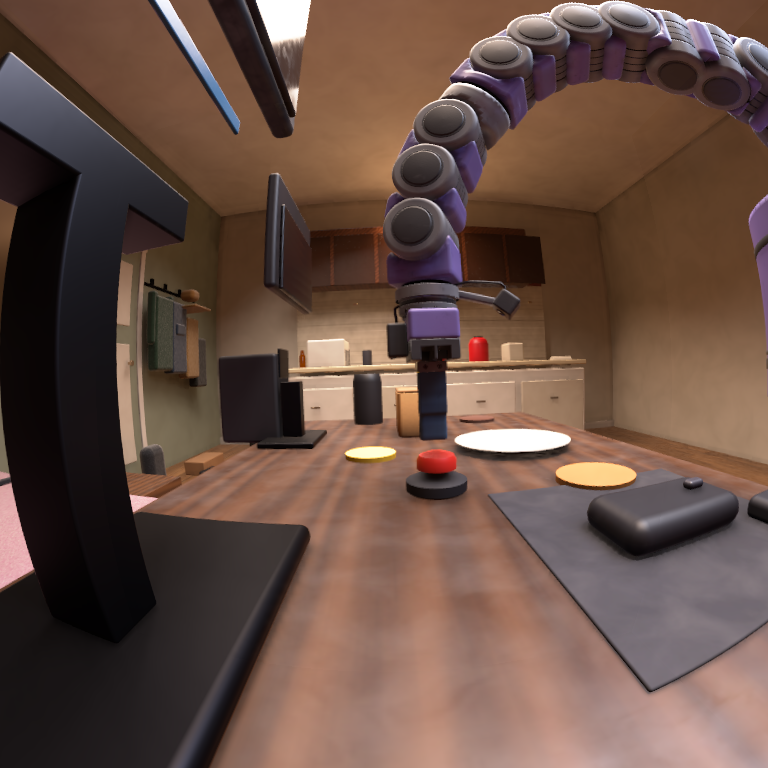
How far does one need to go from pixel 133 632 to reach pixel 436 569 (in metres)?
0.19

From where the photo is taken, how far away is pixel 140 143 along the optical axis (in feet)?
7.93

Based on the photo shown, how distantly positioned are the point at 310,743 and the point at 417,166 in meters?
0.45

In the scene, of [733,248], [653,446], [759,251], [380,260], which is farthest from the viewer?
[380,260]

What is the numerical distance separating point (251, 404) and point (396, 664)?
63.4cm

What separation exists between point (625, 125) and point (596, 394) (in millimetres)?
3504

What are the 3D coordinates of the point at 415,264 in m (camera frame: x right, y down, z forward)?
(0.032, -0.123, 0.364)

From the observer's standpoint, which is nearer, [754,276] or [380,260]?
[754,276]

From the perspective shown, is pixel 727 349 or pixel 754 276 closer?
pixel 754 276

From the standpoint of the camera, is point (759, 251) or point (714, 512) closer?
point (714, 512)

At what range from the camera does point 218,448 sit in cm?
427.4

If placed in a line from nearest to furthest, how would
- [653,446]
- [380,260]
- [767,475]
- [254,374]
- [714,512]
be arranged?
[714,512], [254,374], [767,475], [653,446], [380,260]

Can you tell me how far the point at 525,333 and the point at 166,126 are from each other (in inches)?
184.09

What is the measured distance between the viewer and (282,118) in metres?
0.41

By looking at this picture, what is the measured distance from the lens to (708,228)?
2.39 m

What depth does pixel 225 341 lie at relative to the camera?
4.56 m

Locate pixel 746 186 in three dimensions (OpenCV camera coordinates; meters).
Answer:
(3.216, -1.752, 1.744)

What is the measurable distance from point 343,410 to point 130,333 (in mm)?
2144

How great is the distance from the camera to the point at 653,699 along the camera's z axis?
0.256 ft

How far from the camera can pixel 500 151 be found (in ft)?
10.59

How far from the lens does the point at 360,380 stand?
93.5 cm

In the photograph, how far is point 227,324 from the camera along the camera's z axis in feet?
14.93

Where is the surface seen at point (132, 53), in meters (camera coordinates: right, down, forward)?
(-1.756, -2.308, 1.357)
